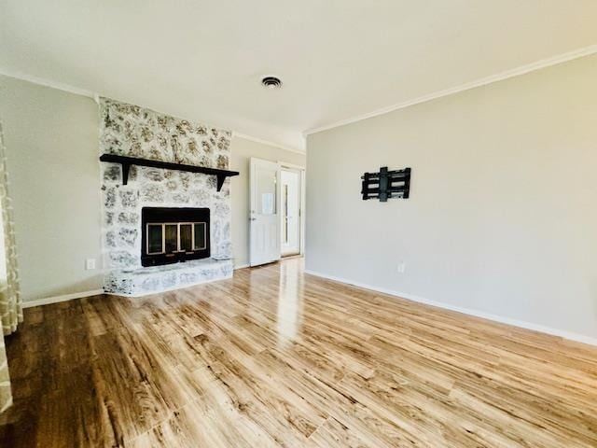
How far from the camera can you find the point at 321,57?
7.25ft

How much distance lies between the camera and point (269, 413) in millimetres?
1337

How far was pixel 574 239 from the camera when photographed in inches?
85.2

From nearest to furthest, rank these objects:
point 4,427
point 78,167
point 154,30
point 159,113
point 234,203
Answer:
point 4,427, point 154,30, point 78,167, point 159,113, point 234,203

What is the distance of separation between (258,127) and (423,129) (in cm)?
248

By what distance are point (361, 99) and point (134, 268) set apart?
3.66 metres

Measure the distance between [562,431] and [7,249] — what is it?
13.1 ft

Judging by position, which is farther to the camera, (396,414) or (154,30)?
(154,30)

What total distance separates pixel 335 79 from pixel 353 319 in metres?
2.48

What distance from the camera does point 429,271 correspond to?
297cm

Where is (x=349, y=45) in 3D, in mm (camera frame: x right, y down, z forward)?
(419, -1471, 2045)

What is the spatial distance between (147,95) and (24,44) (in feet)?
3.40

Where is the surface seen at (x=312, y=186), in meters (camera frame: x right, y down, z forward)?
(0.25, -0.64, 4.22)

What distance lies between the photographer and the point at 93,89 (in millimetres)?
2879

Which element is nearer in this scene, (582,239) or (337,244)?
(582,239)

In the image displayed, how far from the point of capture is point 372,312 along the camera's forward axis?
271cm

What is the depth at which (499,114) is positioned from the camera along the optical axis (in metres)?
2.47

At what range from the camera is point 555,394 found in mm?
1529

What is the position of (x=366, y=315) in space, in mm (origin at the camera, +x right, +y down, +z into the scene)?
(718, 966, 2637)

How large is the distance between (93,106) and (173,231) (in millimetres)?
1810

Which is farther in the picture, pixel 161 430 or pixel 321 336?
pixel 321 336

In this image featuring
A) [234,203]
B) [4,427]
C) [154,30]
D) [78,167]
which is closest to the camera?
[4,427]

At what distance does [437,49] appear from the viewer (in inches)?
82.4
